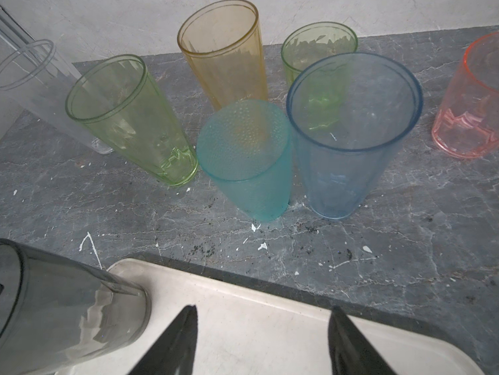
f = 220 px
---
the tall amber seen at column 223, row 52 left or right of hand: Left.
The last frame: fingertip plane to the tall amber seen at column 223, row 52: 16.6cm.
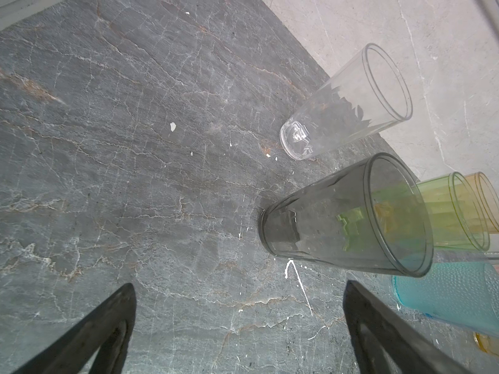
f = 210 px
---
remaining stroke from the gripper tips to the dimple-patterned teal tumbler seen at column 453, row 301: 12.2cm.
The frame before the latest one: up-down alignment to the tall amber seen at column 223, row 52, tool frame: Up 10.0cm.
